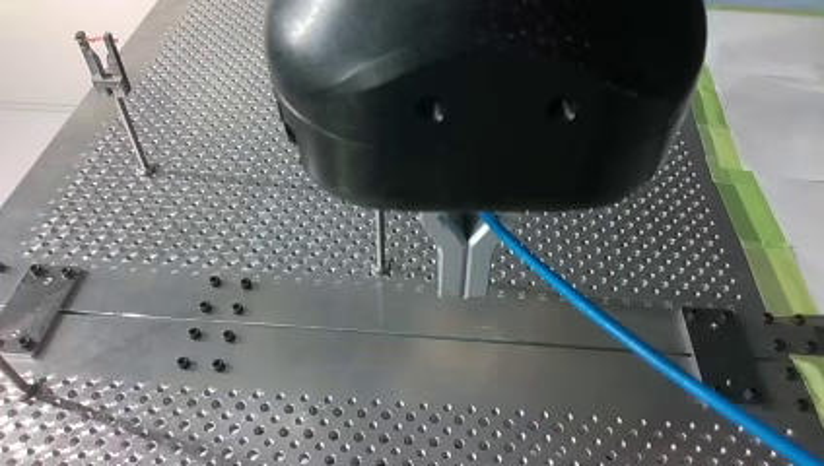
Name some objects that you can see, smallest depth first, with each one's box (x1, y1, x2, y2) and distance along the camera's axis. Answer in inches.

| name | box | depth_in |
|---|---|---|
| thin metal rod | [0, 355, 31, 392] | 18.3 |
| metal post with clamp | [76, 31, 155, 177] | 23.0 |
| thin metal rod | [375, 210, 389, 276] | 23.1 |
| thin metal rod | [115, 97, 152, 175] | 26.1 |

